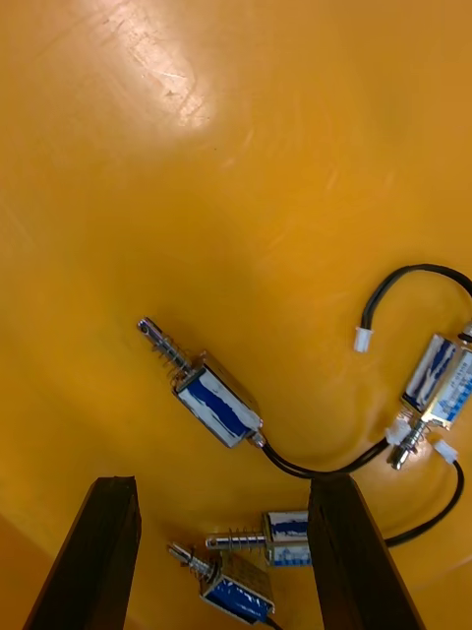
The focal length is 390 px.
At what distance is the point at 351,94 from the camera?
0.117 metres

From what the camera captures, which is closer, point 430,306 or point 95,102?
point 95,102

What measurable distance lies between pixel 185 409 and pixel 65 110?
0.345 feet

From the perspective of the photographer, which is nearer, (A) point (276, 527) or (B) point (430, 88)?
(B) point (430, 88)

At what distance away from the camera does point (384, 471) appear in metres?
0.159

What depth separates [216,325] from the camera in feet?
0.442

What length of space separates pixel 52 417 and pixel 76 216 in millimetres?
73

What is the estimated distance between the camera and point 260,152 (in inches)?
4.70

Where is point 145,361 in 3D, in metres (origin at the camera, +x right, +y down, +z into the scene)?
(-0.029, 0.020, 0.136)

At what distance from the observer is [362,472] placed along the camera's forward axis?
15.8cm

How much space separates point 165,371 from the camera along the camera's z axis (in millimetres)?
138

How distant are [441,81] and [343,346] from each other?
3.55 inches

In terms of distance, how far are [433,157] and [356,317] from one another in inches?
2.29

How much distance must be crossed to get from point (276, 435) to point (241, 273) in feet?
0.216

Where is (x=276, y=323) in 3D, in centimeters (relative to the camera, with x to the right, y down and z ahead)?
(1.8, 0.6, 13.6)

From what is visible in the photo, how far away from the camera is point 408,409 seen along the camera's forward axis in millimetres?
147

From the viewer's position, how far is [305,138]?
0.392ft

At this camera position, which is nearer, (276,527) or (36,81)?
(36,81)

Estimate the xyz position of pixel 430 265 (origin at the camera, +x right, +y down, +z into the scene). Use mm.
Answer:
(71, -14, 134)

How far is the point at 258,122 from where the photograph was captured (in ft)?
0.384
